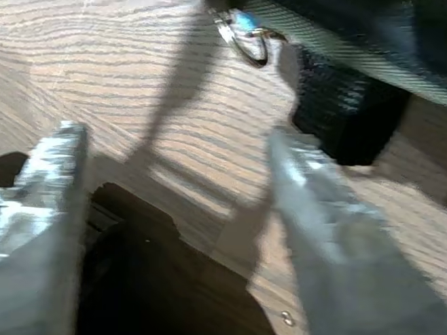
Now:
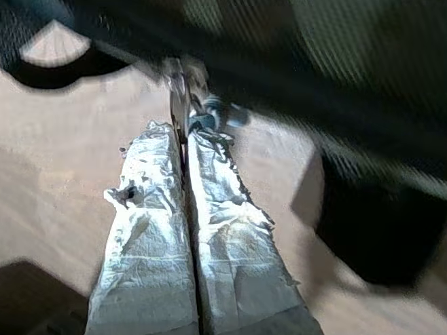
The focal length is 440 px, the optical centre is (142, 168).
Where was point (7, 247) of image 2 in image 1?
[0, 141]
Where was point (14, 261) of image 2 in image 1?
[7, 154]
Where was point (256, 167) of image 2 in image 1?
[239, 63]
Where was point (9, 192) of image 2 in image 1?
[0, 87]
